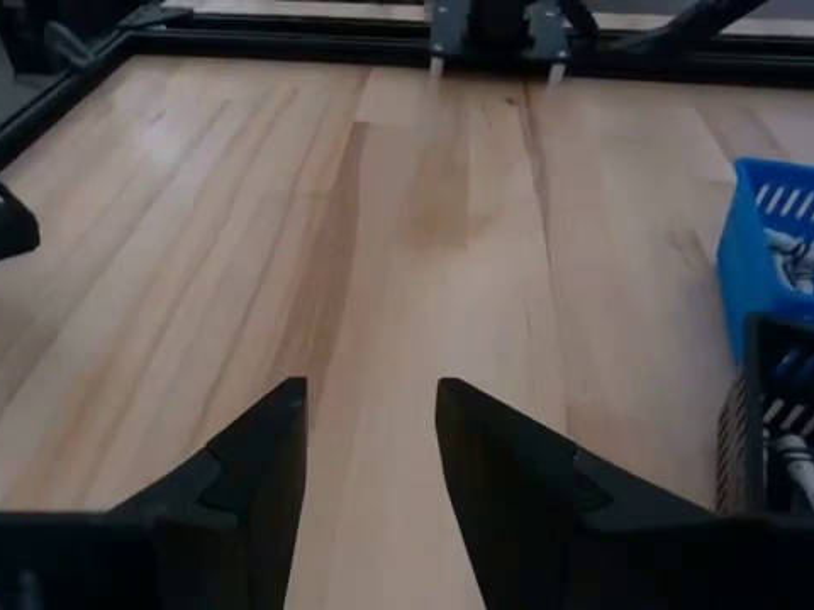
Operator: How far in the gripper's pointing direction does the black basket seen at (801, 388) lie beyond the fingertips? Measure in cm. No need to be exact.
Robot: 10 cm
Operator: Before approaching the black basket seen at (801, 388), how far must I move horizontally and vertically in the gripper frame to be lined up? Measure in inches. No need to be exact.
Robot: right by 7 in and down by 2 in
